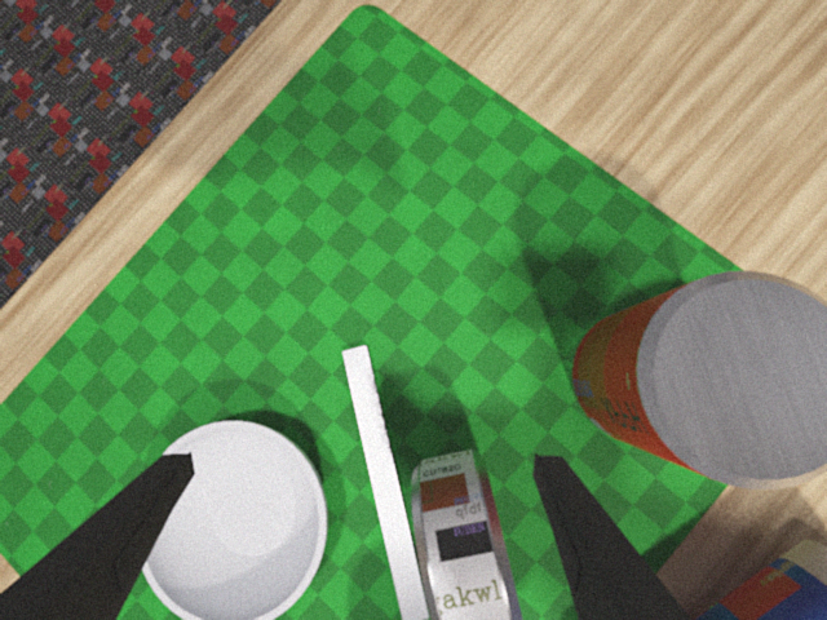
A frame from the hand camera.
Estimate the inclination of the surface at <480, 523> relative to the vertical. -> About 63°
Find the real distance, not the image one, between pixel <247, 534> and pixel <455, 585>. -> About 14.7 centimeters
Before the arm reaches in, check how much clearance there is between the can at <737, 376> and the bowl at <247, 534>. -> About 14.4 centimeters
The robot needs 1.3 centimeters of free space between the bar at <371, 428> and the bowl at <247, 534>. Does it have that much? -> Yep
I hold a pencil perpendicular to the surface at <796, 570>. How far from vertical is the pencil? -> About 84°
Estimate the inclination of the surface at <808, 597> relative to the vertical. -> About 27°
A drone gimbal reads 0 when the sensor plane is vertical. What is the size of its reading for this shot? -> About 80°
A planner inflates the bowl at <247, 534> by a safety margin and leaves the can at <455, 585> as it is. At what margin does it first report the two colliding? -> About 5.0 centimeters
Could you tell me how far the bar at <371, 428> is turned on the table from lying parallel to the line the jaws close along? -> About 76°
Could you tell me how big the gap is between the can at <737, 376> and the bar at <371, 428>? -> About 10.8 centimeters
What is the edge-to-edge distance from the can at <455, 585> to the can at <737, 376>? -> About 5.9 centimeters
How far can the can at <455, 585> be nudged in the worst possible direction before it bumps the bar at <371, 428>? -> About 1.4 centimeters
